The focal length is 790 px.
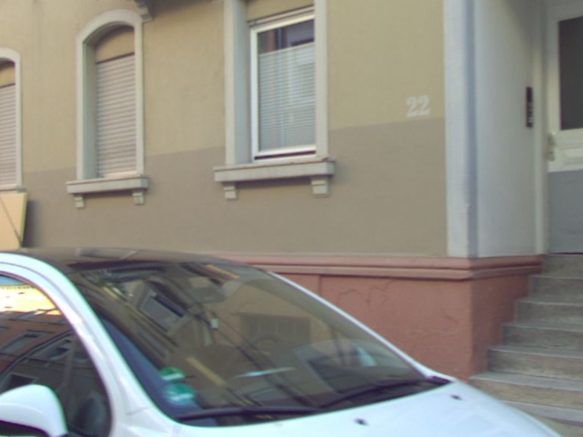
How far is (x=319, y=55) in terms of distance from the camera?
6964mm

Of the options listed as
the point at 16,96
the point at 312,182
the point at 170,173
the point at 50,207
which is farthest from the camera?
the point at 16,96

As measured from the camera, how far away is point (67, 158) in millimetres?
9594

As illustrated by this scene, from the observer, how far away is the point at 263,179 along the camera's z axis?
24.3 ft

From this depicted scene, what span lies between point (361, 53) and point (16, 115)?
19.4 feet

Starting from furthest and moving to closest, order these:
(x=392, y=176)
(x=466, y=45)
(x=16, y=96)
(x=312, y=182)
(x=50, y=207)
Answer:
(x=16, y=96) > (x=50, y=207) > (x=312, y=182) > (x=392, y=176) > (x=466, y=45)

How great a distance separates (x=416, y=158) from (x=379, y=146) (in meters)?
0.38

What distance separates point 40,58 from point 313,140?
14.8 ft

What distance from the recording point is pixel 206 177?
795 centimetres

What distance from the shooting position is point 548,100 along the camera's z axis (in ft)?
23.1

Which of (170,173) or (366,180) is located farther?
(170,173)

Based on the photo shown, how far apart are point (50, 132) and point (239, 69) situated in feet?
10.8

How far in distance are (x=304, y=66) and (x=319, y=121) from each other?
0.77 m

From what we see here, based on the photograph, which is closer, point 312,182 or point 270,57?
point 312,182

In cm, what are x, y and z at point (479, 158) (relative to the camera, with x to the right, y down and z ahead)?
(145, -45, 611)

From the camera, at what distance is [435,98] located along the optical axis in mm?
6224

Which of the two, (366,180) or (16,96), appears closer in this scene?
(366,180)

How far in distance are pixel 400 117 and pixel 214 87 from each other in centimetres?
226

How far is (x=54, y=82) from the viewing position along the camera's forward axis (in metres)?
9.79

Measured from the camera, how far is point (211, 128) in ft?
26.0

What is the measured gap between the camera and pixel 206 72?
7936 mm

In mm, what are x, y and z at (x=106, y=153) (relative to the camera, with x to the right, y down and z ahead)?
(-2201, -756, 9354)

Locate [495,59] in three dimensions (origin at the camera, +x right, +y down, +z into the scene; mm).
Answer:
(1636, -1246, 6372)
